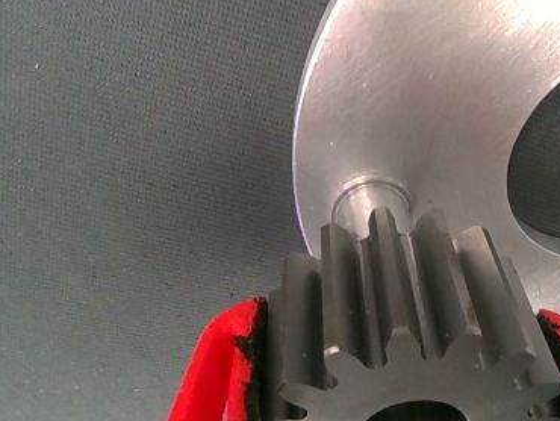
Can you tell how far the planetary gear at (404, 379) is from the camera? (Unit: centimetres)

~7.3cm

Can you tell how far the surface at (480, 123) is from the camera? (Unit: centimetres)

~10.7cm

Can you tell how far the surface at (500, 2) is from the camera? (Unit: centimetres)

~9.5cm

Can you tell how far the surface at (252, 377) is from the camera? (Unit: centimetres)

~7.8cm

Can you tell how far the surface at (298, 247) is from the camera? (Unit: centimetres)

~13.1cm

Can you tell how far the surface at (374, 171) is from the camera? (Unit: centimetres)

~11.3cm

Between the surface at (335, 68) and the surface at (59, 247), which is at greater depth?

The surface at (59, 247)

How far is the planetary gear at (404, 379) from the surface at (480, 123)? (Unit: centimetres)

~5.5cm

